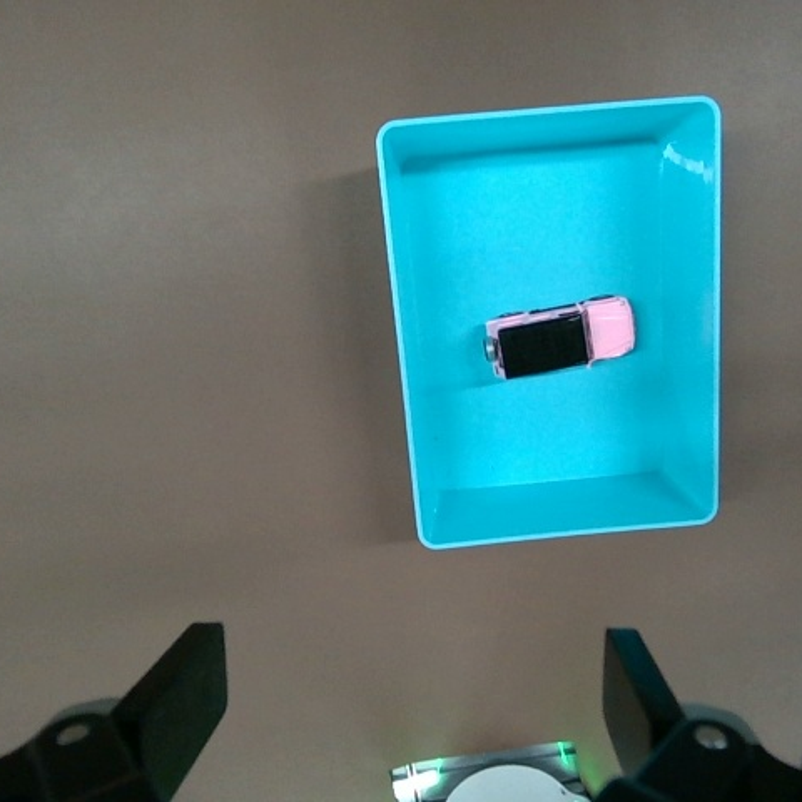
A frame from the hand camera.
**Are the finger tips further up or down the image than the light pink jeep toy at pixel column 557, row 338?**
The finger tips are further down in the image.

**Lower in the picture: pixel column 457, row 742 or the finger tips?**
Pixel column 457, row 742 is lower in the picture.

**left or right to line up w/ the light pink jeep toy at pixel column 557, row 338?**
My answer: right.

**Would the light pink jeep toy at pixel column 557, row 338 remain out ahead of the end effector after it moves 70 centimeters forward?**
nope

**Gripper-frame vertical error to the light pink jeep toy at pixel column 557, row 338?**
You'd move 7.0 centimeters up.

